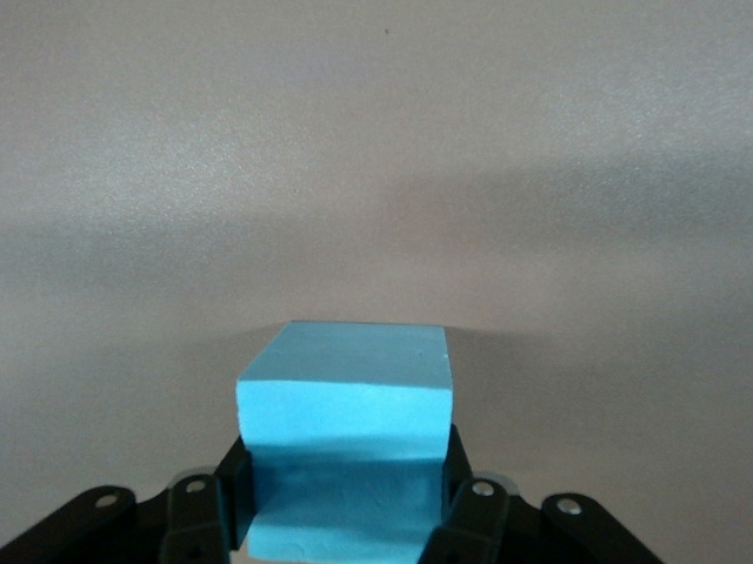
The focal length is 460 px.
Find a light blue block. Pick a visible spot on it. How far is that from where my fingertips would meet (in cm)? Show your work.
Where the fingertips would meet: pixel (351, 459), depth: about 16.4 cm
Light blue block: pixel (346, 402), depth: about 12.8 cm
Forward = object depth - fingertip depth = 12.8 - 16.4 = -3.6 cm
Right of the fingertips: about 0.1 cm
Down from the fingertips: about -3.0 cm
Distance = sqrt(forward^2 + right^2 + down^2) = sqrt((-3.6)^2 + 0.1^2 + (-3.0)^2) = 4.7 cm
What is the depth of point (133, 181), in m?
0.175
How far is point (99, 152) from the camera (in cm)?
17.4
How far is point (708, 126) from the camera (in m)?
0.155
